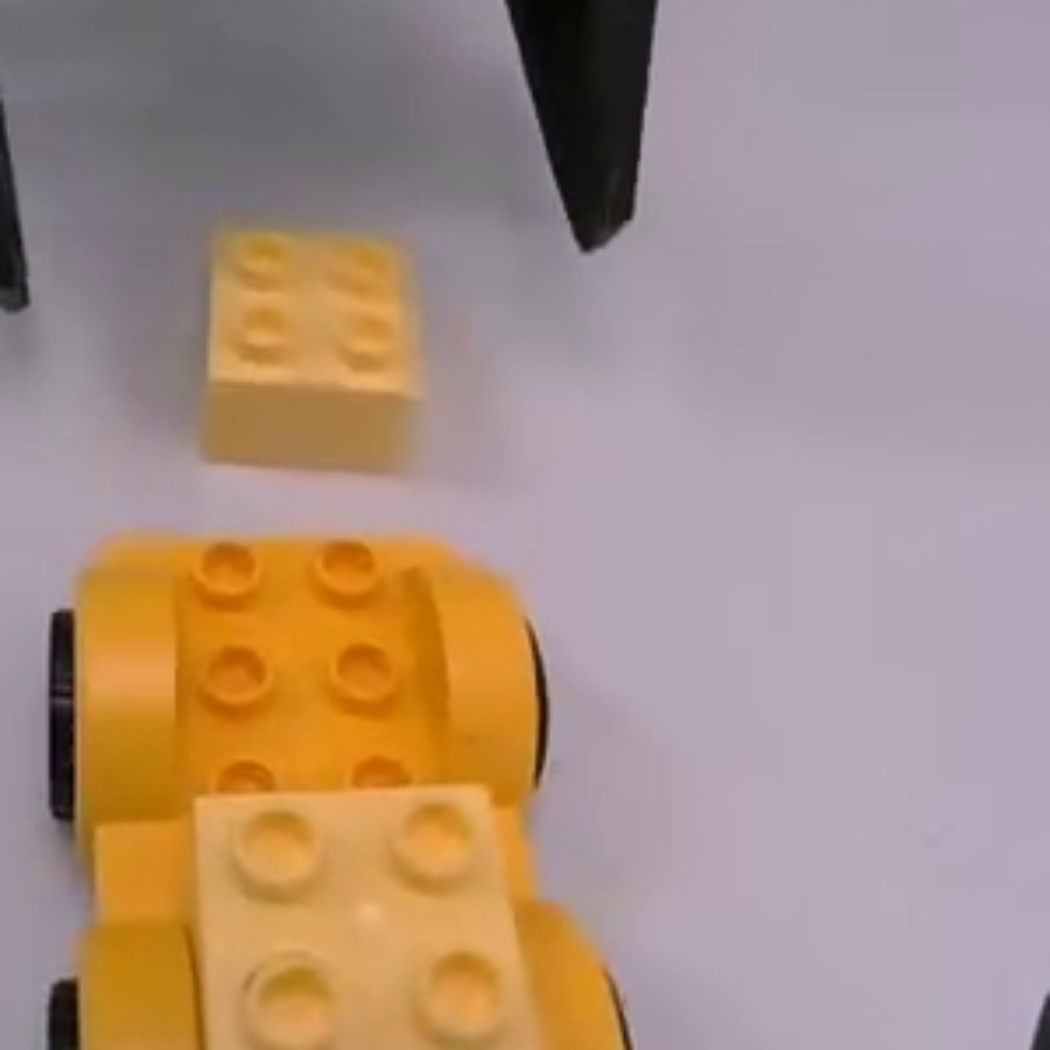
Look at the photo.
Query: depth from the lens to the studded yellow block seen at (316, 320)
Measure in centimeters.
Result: Estimated at 21.6cm.
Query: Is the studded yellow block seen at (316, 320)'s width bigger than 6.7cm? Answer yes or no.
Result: no
